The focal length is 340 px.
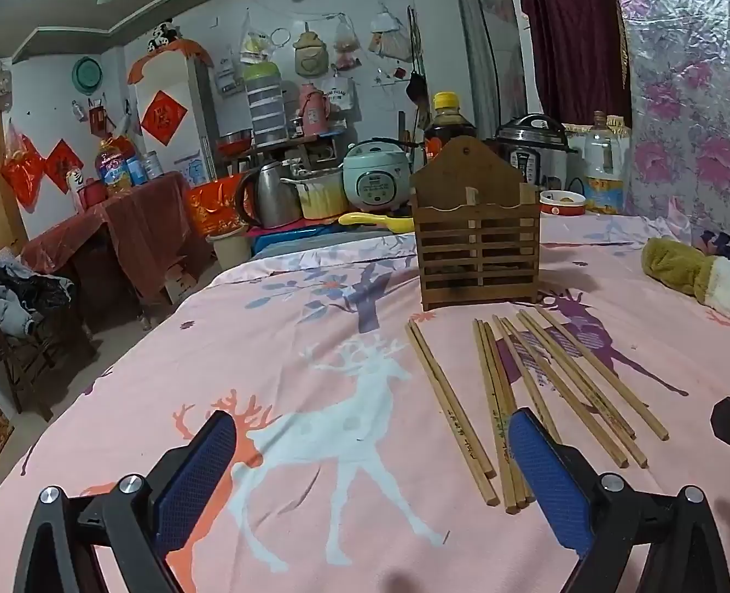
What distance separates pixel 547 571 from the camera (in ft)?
0.341

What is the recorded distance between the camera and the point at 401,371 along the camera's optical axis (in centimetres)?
28.3

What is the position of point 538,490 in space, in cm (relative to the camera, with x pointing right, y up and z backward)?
(5.2, -5.8, -7.9)

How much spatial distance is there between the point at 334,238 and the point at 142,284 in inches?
50.54

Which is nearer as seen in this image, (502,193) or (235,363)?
(235,363)

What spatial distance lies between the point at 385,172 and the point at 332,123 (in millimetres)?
1462

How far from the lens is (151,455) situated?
0.210 metres

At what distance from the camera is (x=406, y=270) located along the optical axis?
1.616 feet

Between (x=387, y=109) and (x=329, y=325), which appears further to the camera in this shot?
(x=387, y=109)

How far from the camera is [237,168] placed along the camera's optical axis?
219.7 centimetres

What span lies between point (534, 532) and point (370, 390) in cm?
16.7

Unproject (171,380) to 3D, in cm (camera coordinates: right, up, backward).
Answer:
(-21.1, -8.7, -31.3)

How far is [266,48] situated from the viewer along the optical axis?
196.7 cm

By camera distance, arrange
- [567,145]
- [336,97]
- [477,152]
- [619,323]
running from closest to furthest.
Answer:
1. [619,323]
2. [477,152]
3. [567,145]
4. [336,97]

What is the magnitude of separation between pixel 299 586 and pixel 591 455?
19.0 centimetres

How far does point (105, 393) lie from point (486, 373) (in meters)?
0.411

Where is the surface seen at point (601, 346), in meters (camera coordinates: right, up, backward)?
(0.224, -0.043, -0.260)

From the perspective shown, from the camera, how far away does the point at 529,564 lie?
11.2 centimetres

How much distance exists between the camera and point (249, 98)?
1.868m

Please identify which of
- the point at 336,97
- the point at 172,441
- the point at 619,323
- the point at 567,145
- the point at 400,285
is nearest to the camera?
the point at 172,441

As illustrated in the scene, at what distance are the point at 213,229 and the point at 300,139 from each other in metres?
0.798

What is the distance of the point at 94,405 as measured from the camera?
278 millimetres

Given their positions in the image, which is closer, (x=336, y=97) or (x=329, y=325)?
(x=329, y=325)
